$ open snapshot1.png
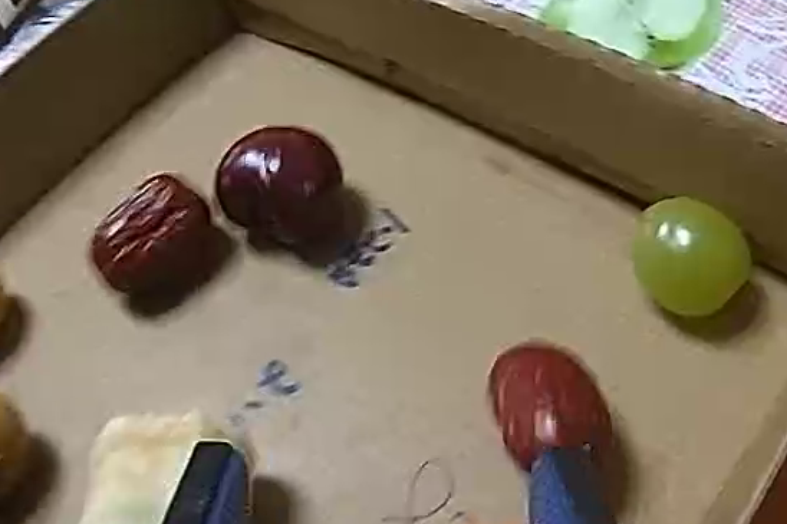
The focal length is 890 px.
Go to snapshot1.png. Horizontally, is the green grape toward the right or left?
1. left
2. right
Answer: 2. right
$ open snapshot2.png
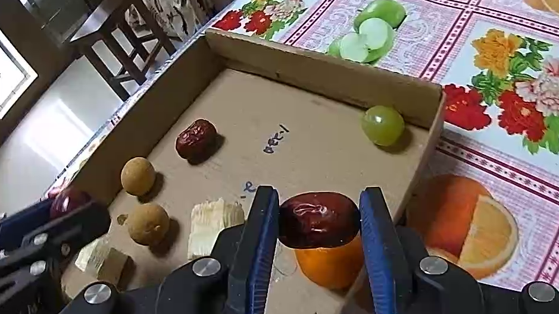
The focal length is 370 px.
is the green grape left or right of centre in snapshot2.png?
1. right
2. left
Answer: 1. right
